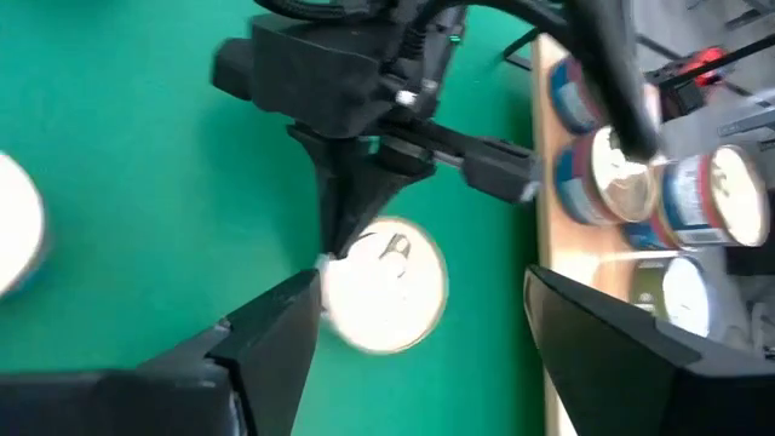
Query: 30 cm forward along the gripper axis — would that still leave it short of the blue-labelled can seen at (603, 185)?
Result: no
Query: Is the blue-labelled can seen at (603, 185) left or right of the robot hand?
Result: right
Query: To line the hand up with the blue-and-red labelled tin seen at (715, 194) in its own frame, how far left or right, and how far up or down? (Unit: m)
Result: right by 0.251 m and down by 0.037 m
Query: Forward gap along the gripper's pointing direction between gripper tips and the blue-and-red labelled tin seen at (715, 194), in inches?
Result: 8.0 in
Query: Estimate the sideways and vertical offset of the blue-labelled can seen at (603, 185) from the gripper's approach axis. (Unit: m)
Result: right by 0.164 m and down by 0.031 m
